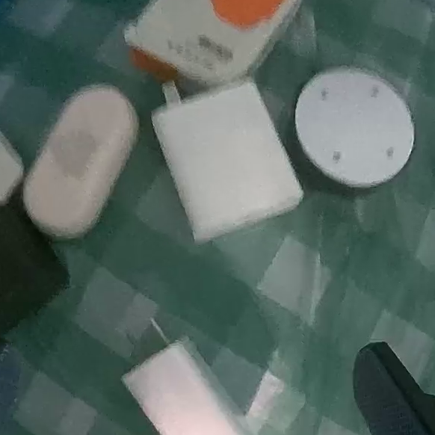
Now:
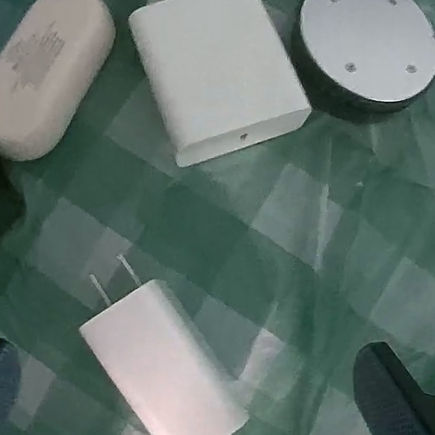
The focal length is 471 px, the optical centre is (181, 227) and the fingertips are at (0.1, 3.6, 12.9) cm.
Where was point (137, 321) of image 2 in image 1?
[165, 370]
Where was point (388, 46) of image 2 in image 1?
[369, 134]
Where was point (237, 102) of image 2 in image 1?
[243, 188]
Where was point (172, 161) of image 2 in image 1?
[191, 237]
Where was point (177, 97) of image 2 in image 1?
[193, 185]
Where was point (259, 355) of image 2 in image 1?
[265, 394]
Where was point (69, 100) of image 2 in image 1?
[103, 187]
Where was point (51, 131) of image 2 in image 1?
[91, 215]
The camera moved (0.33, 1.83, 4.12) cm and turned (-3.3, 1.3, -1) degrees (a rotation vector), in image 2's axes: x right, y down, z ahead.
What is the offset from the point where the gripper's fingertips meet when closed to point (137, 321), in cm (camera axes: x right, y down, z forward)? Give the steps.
In image 1: (165, 370)
Lens distortion: too large to triangulate
Estimated depth ≈ 15.0 cm
Right of the camera = (x - centre x) · depth / focal length = (137 - 181) · 15.0 / 471 = -1.4 cm
Down from the camera = (y - centre y) · depth / focal length = (321 - 227) · 15.0 / 471 = 3.0 cm
Offset = (right, down, depth) - fingertips = (-1.4, 3.0, 15.0) - (0.1, 3.6, 12.9) = (-1.5, -0.6, 2.1) cm
Would the fingertips close on that exact spot? no
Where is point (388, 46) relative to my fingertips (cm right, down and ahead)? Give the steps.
In image 1: (369, 134)
Lens distortion: too large to triangulate
Estimated depth ≈ 16.2 cm
Right of the camera ≈ 8.1 cm
Down from the camera ≈ -7.1 cm
Offset = (right, down, depth) - fingertips = (8.1, -7.1, 16.2) - (0.1, 3.6, 12.9) = (8.0, -10.7, 3.3) cm
Would the fingertips close on that exact spot? no
